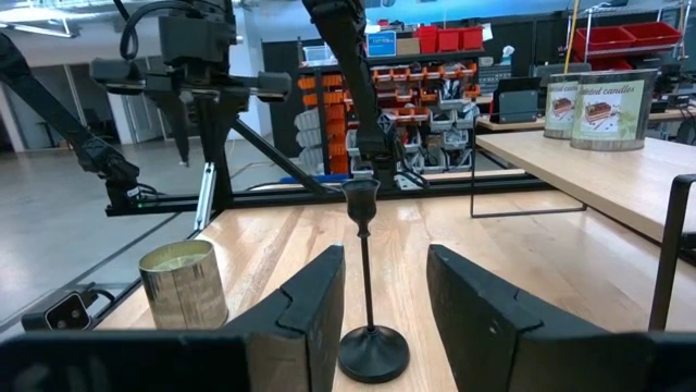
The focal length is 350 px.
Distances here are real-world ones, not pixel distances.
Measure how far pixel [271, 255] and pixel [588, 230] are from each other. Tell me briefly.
~0.50 meters
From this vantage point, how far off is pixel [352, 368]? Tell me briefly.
I'd say 0.31 meters.
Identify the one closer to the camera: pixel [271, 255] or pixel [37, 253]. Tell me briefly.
Looks like pixel [271, 255].
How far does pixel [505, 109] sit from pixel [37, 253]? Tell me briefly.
Estimated: 3.50 meters.
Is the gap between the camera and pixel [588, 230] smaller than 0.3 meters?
no
